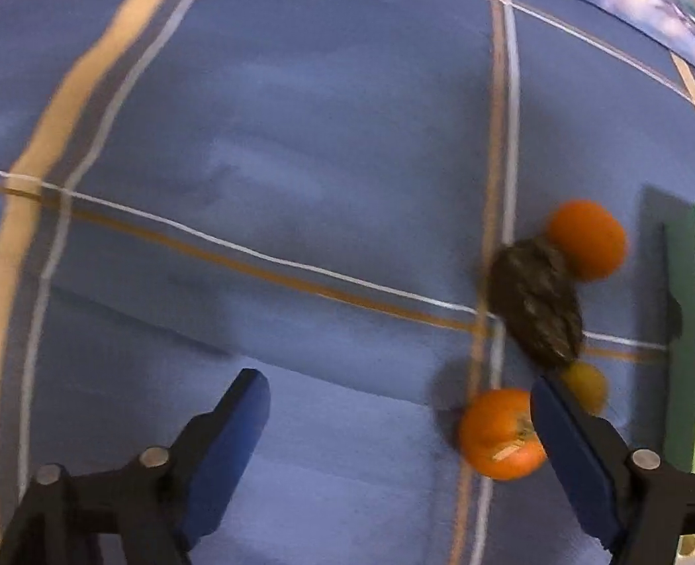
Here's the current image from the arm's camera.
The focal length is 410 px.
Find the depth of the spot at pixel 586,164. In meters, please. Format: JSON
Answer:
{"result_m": 0.189}
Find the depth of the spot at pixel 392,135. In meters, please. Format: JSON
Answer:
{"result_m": 0.178}
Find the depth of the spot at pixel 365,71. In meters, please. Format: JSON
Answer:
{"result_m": 0.186}
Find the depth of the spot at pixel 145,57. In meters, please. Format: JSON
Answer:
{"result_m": 0.175}
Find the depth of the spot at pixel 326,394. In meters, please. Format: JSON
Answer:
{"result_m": 0.148}
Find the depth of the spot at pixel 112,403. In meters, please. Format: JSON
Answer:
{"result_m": 0.136}
